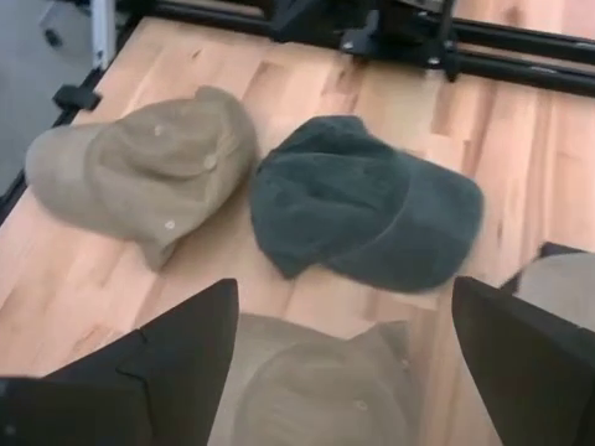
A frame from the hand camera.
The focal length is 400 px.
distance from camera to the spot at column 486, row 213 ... 411 mm
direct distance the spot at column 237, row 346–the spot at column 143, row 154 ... 203 mm
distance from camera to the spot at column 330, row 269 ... 398 mm
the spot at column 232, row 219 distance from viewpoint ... 429 mm
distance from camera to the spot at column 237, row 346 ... 333 mm
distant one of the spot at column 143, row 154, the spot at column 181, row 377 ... The spot at column 143, row 154
